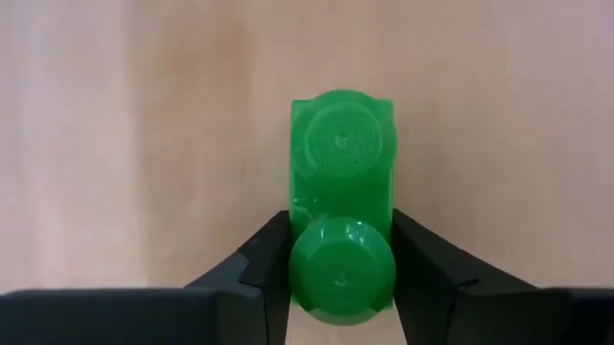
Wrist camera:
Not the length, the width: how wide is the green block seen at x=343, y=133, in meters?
Around 0.028 m, I'd say.

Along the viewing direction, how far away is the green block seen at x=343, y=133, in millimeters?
The green block seen at x=343, y=133 sits about 78 mm away.

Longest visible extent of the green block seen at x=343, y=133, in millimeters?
59 mm end to end.

